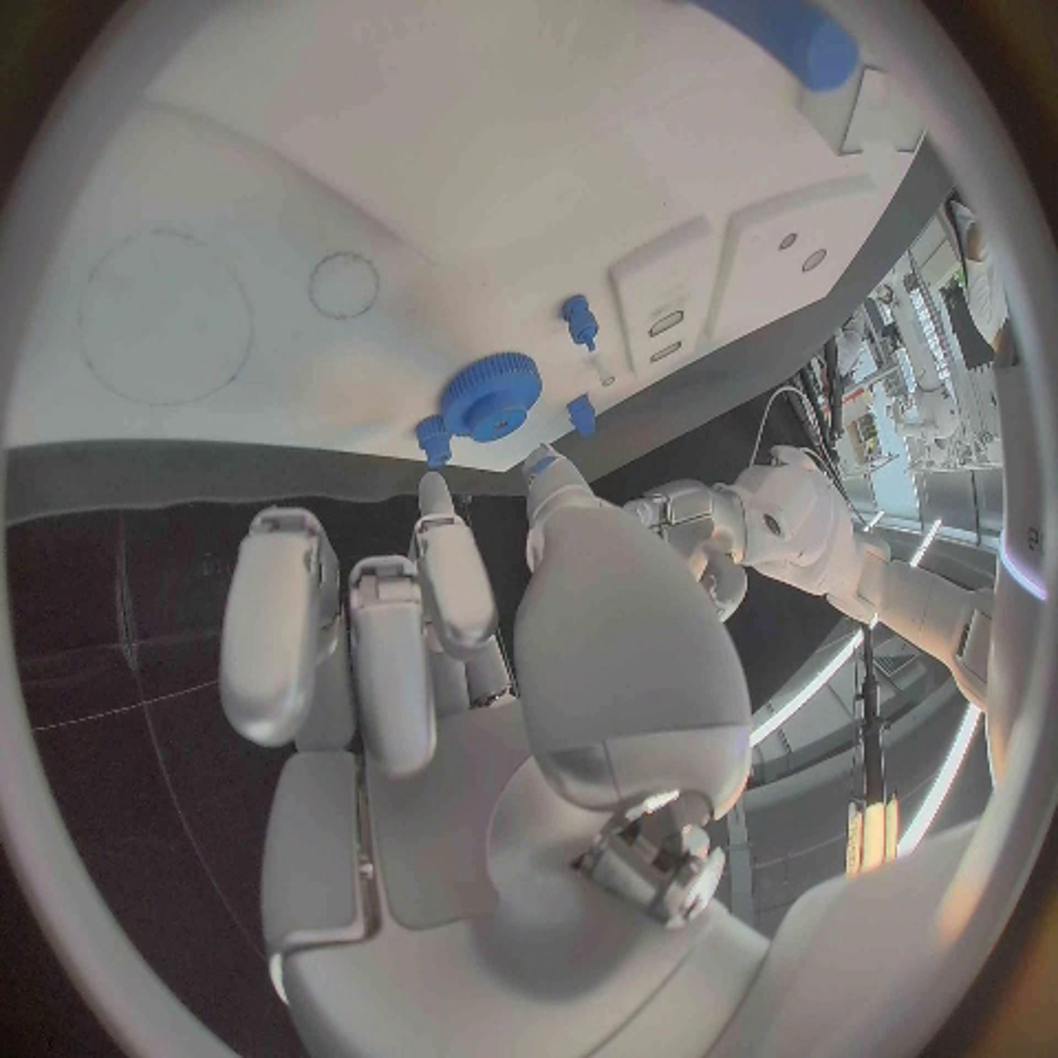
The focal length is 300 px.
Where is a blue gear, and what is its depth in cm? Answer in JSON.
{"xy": [490, 397], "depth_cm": 15.0}
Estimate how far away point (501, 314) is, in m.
0.118
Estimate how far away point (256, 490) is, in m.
0.146
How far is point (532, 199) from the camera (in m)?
0.068
